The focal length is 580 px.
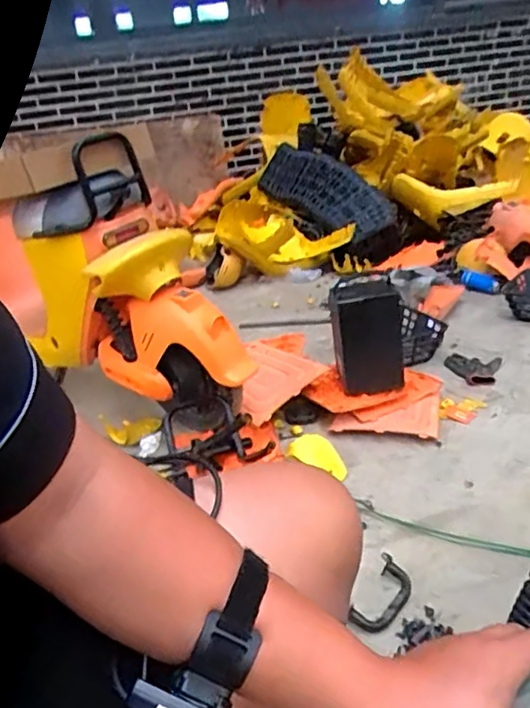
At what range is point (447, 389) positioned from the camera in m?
1.63

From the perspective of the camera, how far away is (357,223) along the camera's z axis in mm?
2773

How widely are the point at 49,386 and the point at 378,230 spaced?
2.56 meters

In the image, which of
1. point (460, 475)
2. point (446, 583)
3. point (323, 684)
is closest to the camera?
point (323, 684)

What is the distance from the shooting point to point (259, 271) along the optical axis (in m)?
2.87

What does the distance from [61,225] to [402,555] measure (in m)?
1.06

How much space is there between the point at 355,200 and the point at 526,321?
1.10 meters

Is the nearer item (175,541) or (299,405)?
(175,541)

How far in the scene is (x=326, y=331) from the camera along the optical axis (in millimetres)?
2144

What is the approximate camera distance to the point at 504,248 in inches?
100.48

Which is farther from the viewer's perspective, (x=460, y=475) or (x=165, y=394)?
(x=165, y=394)

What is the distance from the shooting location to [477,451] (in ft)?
4.45

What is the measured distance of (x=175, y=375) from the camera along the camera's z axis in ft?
4.81

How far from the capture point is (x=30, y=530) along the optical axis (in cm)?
33.8

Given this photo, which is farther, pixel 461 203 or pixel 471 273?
pixel 461 203

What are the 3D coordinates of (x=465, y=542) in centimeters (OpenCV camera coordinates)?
(37.7, 35.3, 108.1)

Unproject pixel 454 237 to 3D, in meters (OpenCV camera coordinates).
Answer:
(0.902, -0.553, 2.752)

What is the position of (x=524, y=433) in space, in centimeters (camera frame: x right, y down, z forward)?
(63.6, 19.5, 141.7)

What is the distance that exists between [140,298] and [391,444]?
0.72 m

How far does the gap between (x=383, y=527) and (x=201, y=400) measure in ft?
1.82

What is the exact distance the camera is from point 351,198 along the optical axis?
2.83 metres

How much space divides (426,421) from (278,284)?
146.4 cm

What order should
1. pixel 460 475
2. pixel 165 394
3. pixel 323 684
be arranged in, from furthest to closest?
pixel 165 394 > pixel 460 475 > pixel 323 684
